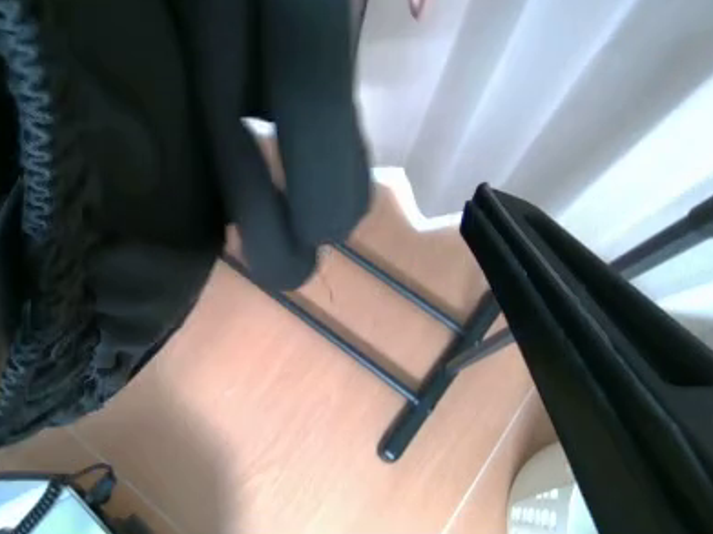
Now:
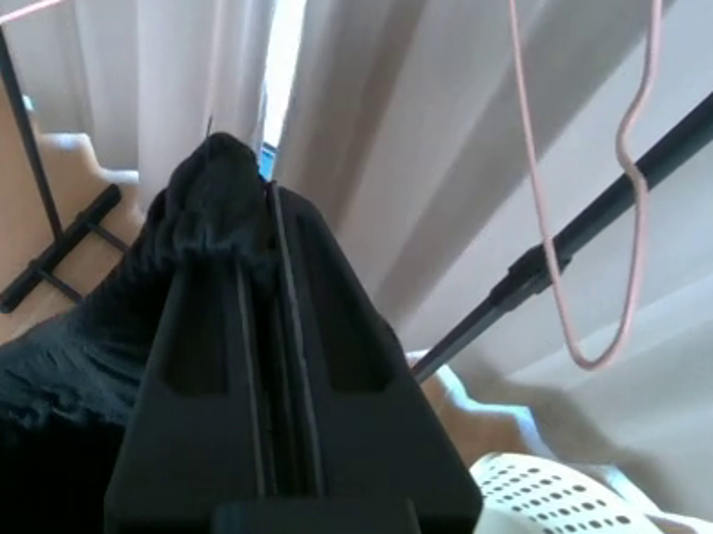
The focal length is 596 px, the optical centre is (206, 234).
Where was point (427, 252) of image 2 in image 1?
[569, 160]
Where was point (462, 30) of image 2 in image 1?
out of view
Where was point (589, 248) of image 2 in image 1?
out of view
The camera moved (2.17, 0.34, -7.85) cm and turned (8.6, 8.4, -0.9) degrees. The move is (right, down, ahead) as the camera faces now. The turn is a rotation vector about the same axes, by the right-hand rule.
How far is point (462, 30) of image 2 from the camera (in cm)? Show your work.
In image 1: out of view, so can't triangulate
Depth by eye ≈ 68.2 cm
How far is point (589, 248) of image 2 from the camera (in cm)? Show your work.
In image 1: out of view, so can't triangulate
Depth by eye ≈ 80.5 cm
